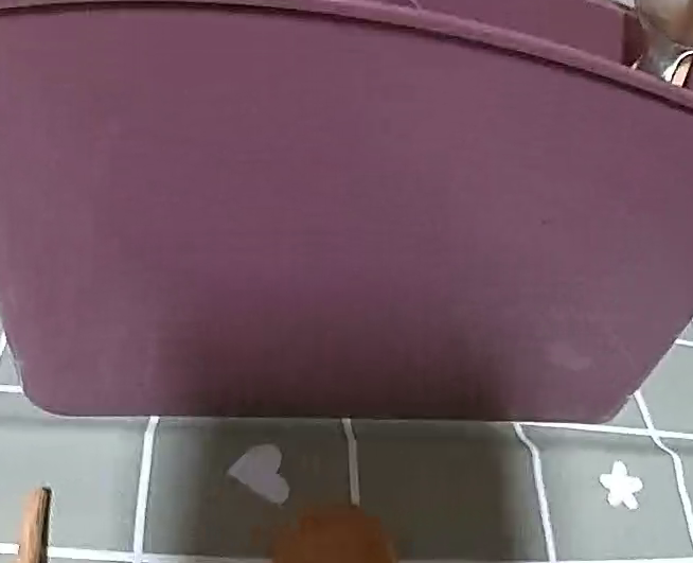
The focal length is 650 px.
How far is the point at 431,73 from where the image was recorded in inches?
4.22

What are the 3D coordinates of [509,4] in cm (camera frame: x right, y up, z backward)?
(4.4, 8.3, -17.4)

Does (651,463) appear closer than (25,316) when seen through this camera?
No

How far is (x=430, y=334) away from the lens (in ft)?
0.491

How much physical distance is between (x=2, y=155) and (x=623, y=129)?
0.374 ft

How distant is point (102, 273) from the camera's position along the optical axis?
0.416ft

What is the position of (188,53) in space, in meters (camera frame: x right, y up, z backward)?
(-0.025, 0.038, -0.100)

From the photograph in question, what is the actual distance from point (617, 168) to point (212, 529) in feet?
0.380

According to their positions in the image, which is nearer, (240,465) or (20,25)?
(20,25)

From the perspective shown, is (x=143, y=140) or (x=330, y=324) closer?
(x=143, y=140)

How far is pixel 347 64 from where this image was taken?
10.5 cm

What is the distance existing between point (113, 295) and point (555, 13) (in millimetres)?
143

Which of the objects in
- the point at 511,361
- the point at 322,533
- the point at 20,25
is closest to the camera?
the point at 20,25

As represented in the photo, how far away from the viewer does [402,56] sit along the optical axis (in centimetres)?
10.5

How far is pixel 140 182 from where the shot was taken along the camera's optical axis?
11.5 centimetres

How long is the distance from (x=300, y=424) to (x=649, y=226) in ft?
0.316

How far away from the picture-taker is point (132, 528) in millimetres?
132

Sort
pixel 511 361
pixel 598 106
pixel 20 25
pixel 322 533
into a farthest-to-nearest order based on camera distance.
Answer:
pixel 511 361 → pixel 322 533 → pixel 598 106 → pixel 20 25

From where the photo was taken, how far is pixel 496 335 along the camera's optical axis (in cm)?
15.3

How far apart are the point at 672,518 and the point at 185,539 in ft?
0.437

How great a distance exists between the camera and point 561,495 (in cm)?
15.9

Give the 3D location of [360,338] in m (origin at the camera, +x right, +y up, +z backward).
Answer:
(0.003, -0.013, -0.148)

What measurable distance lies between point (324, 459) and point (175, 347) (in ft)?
0.149
